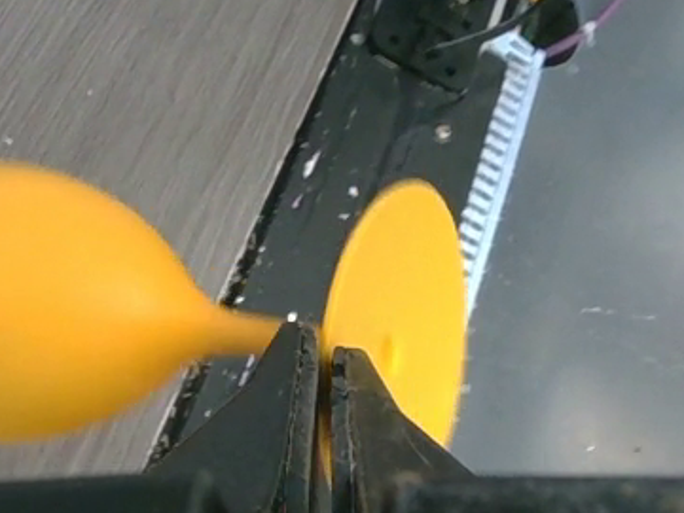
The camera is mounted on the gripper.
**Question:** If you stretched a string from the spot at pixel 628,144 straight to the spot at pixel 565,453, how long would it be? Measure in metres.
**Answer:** 0.22

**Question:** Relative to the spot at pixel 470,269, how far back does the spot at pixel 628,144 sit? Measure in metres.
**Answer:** 0.08

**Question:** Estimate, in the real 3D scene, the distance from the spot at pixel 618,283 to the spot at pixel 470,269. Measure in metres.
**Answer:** 0.11

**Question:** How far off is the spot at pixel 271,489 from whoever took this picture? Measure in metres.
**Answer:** 0.08

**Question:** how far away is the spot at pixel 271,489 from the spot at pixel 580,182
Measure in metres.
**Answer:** 0.49

